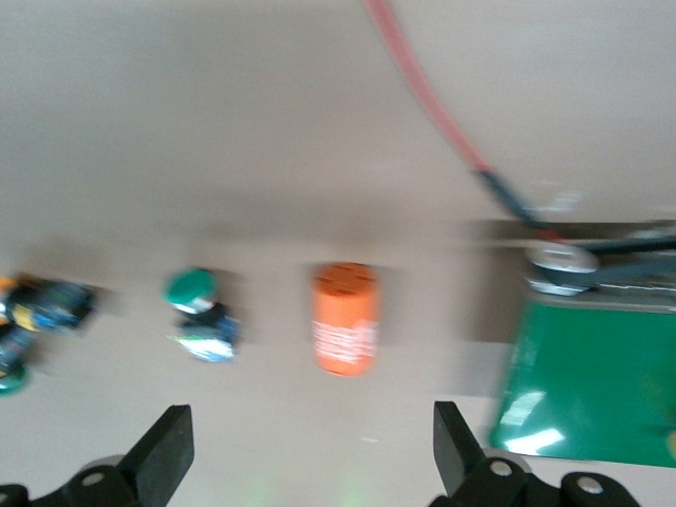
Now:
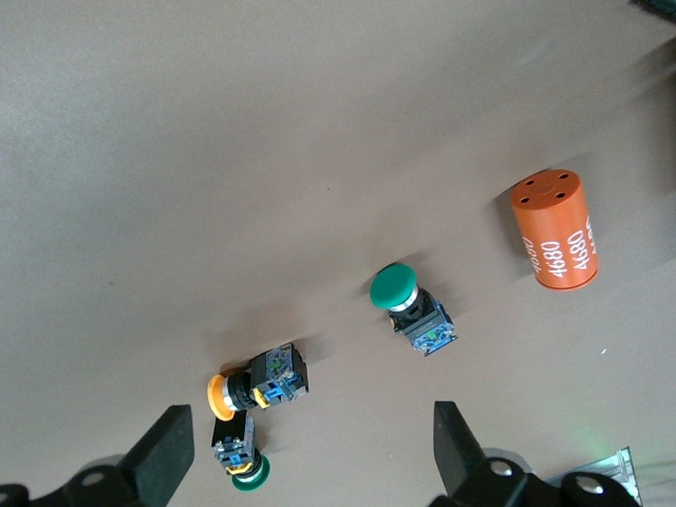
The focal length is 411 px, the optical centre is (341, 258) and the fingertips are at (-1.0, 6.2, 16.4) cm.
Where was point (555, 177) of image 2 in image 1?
[358, 275]
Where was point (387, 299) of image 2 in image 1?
[175, 295]
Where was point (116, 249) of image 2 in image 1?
out of view
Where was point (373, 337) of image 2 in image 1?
[162, 320]
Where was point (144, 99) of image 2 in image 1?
out of view
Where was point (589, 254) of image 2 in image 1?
[362, 354]
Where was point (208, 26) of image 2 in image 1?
out of view
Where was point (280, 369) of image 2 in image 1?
[61, 304]
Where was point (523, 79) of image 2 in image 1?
[367, 181]
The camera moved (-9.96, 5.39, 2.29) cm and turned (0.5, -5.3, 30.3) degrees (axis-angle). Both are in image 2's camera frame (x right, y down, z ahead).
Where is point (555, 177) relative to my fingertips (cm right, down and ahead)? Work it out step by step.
Same point in image 1: (358, 275)
Lens distortion: small
Corrected for the turn = (358, 275) rotated by (-0.5, 5.3, -30.3) degrees = (402, 258)
Disparity in x = 402 - 555 = -153 px
Pixels from centre = 402 - 341 = 61 px
Depth = (focal length * move right - pixels from centre * move ahead) / disparity = (411 * (-9.96) - 61 * 2.29) / (-153) = (-4093.56 - 139.69) / (-153) = -4233.25 / (-153) = 27.7 cm
Right of the camera = (x - centre x) * depth / focal length = (555 - 341) * 27.7 / 411 = 14.4 cm
Down from the camera = (y - centre y) * depth / focal length = (177 - 258) * 27.7 / 411 = -5.5 cm
Offset = (right, down, depth) - fingertips = (14.4, -5.5, 27.7) - (-1.0, 6.2, 16.4) = (15.4, -11.7, 11.3) cm
If I closed now, would that point be between the fingertips? no
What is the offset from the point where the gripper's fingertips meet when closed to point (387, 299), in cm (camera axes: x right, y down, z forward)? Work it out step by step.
Same point in image 1: (175, 295)
Lens distortion: small
Corrected for the turn = (175, 295) rotated by (-0.5, 5.3, -30.3) degrees = (256, 364)
Disparity in x = 256 - 387 = -131 px
Pixels from centre = 256 - 341 = -85 px
Depth = (focal length * move right - pixels from centre * move ahead) / disparity = (411 * (-9.96) - (-85) * 2.29) / (-131) = (-4093.56 - (-194.65)) / (-131) = -3898.91 / (-131) = 29.8 cm
Right of the camera = (x - centre x) * depth / focal length = (387 - 341) * 29.8 / 411 = 3.3 cm
Down from the camera = (y - centre y) * depth / focal length = (299 - 258) * 29.8 / 411 = 3.0 cm
Offset = (right, down, depth) - fingertips = (3.3, 3.0, 29.8) - (-1.0, 6.2, 16.4) = (4.3, -3.2, 13.4) cm
If I closed now, would that point be between the fingertips? no
